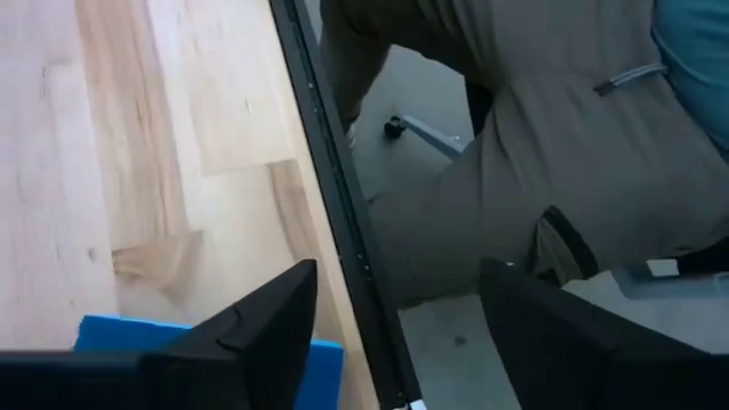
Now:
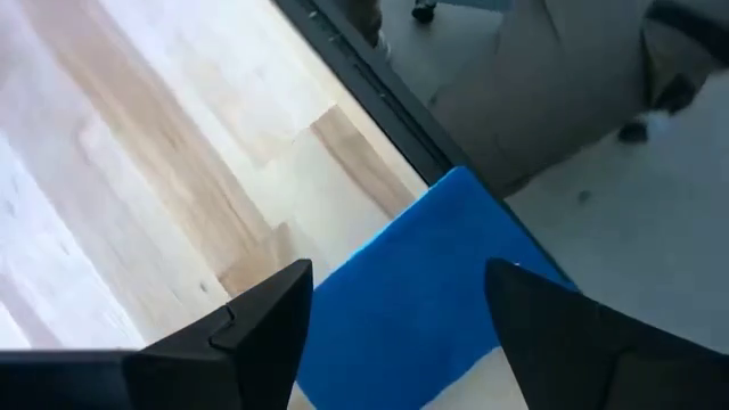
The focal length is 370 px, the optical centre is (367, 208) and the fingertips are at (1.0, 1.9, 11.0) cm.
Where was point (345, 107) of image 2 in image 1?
[302, 164]
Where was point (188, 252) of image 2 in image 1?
[96, 216]
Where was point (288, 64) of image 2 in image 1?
[273, 110]
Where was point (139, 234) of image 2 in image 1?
[56, 178]
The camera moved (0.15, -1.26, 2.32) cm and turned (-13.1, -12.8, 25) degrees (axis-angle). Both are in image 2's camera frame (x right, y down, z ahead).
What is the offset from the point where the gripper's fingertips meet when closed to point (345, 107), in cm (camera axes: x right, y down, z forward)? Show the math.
Same point in image 1: (302, 164)
Lens distortion: small
Corrected for the turn = (302, 164) rotated by (13.1, 12.8, -25) degrees = (351, 94)
Shift in y = 94 - 107 = -13 px
Pixels from centre = 94 - 208 = -114 px
Depth = (focal length · move down - pixels from centre · move ahead) / shift = (370 · (-1.26) - (-114) · 2.32) / (-13) = (-466.2 - (-264.48)) / (-13) = -201.72 / (-13) = 15.5 cm
Right of the camera = (x - centre x) · depth / focal length = (345 - 367) · 15.5 / 370 = -0.9 cm
Down from the camera = (y - centre y) · depth / focal length = (107 - 208) · 15.5 / 370 = -4.2 cm
From the fingertips = (right, down, depth) - fingertips = (-0.9, -4.2, 15.5) - (1.0, 1.9, 11.0) = (-1.9, -6.1, 4.5) cm
Would the fingertips close on that exact spot? no
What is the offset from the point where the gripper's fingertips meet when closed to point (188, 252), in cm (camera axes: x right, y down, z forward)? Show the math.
Same point in image 1: (96, 216)
Lens distortion: small
Corrected for the turn = (96, 216) rotated by (13.1, 12.8, -25) degrees = (214, 221)
Shift in y = 221 - 252 = -31 px
Pixels from centre = 221 - 208 = 13 px
Depth = (focal length · move down - pixels from centre · move ahead) / shift = (370 · (-1.26) - 13 · 2.32) / (-31) = (-466.2 - 30.16) / (-31) = -496.36 / (-31) = 16.0 cm
Right of the camera = (x - centre x) · depth / focal length = (188 - 367) · 16.0 / 370 = -7.7 cm
Down from the camera = (y - centre y) · depth / focal length = (252 - 208) · 16.0 / 370 = 1.9 cm
From the fingertips = (right, down, depth) - fingertips = (-7.7, 1.9, 16.0) - (1.0, 1.9, 11.0) = (-8.7, 0.0, 5.0) cm
Would the fingertips close on that exact spot? no
